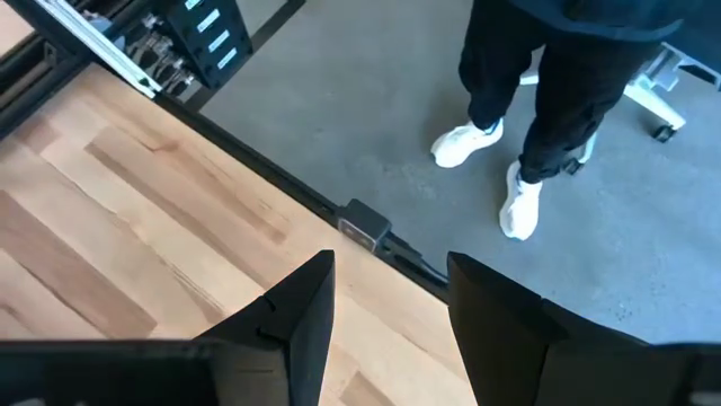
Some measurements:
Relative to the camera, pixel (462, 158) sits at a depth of 137 cm.
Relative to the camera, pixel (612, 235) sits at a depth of 130 cm.
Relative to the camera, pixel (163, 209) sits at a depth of 41 cm.
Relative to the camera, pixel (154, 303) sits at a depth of 38 cm.
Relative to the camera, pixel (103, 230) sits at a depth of 40 cm.
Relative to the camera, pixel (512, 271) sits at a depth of 127 cm.
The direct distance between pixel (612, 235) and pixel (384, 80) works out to 105 cm.
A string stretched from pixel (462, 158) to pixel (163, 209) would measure 115 cm.
